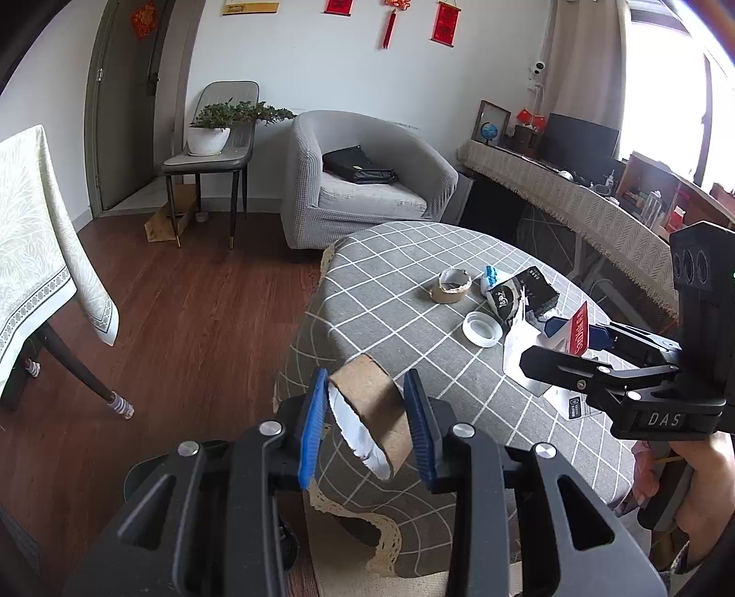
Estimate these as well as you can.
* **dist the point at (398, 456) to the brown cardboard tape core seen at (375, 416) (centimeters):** 2.4
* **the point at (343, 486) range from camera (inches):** 7.6
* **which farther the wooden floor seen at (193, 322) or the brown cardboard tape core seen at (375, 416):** wooden floor
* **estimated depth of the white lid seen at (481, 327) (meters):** 0.260
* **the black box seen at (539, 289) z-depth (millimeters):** 263
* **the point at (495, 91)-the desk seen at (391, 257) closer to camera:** desk seen at (391, 257)
